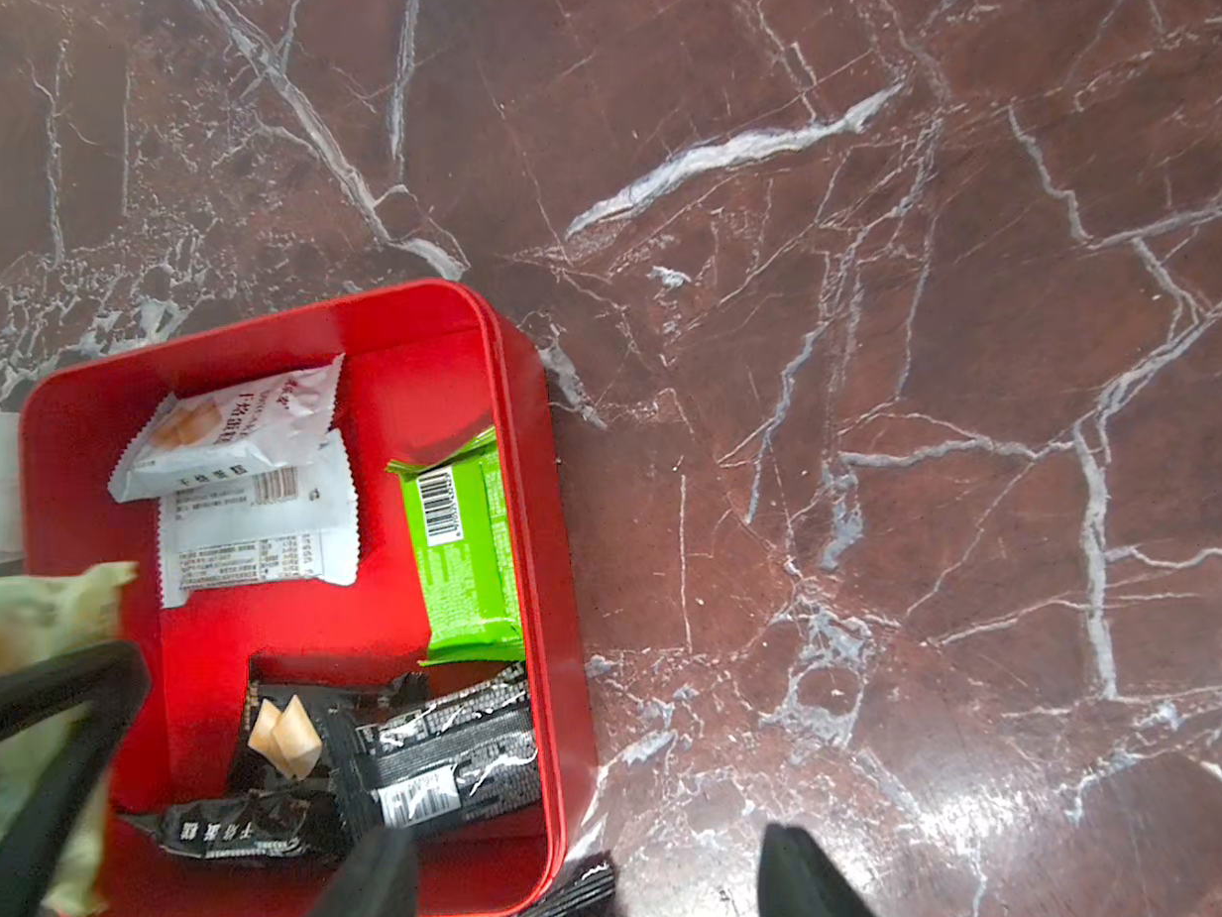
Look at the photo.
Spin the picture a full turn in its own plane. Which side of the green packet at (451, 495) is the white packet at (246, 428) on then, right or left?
left
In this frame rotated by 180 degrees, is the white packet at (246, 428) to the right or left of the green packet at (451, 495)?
right
